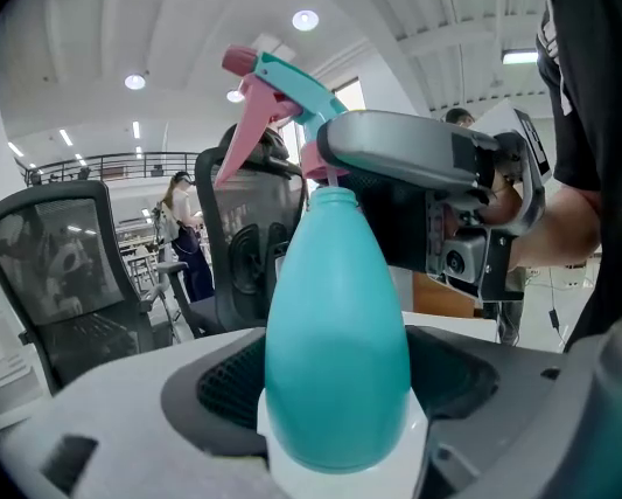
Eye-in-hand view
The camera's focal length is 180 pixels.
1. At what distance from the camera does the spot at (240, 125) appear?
around 70 millimeters
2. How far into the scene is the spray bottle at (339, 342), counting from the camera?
around 76 millimeters
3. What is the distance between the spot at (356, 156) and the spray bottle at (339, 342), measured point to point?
around 84 millimeters
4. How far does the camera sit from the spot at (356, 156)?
around 67 millimeters
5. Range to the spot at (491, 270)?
around 78 millimeters
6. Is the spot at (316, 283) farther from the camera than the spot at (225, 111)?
no
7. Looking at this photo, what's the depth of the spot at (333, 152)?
around 71 millimeters
